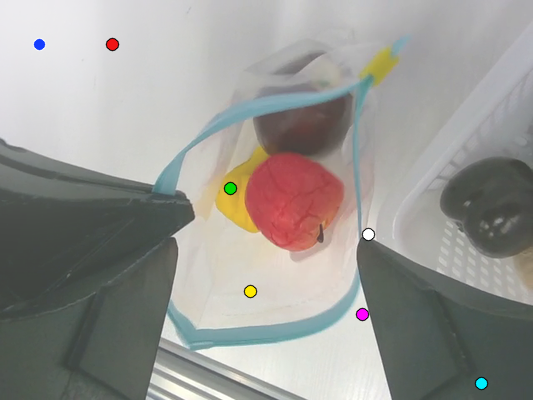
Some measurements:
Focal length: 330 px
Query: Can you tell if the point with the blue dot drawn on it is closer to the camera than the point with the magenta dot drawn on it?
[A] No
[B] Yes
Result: A
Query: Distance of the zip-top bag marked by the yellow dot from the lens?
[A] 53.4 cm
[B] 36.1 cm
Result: B
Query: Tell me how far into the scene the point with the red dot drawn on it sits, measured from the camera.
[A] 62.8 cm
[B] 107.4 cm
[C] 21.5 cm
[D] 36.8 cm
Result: D
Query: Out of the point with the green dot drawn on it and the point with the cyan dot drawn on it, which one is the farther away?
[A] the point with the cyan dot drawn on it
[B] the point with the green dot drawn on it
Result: B
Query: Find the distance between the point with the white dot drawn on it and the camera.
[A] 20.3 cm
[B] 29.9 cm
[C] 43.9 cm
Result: B
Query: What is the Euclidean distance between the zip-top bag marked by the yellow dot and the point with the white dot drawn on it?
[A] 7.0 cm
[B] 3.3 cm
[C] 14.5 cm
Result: C
